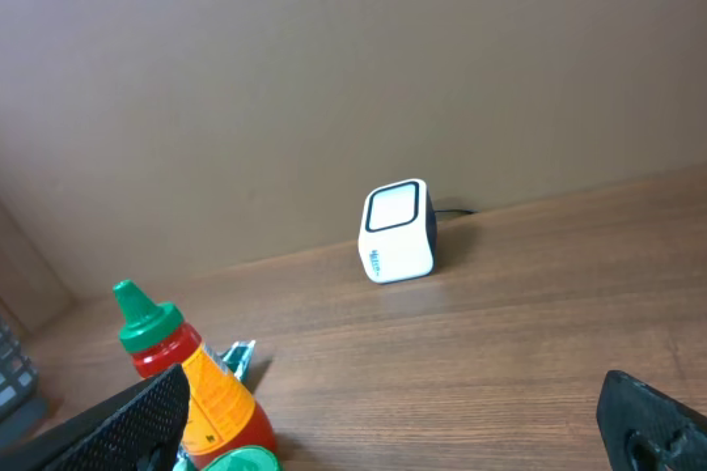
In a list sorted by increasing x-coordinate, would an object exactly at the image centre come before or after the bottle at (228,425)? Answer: after
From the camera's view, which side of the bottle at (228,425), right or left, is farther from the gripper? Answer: left
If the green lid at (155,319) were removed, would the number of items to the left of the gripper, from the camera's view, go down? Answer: yes
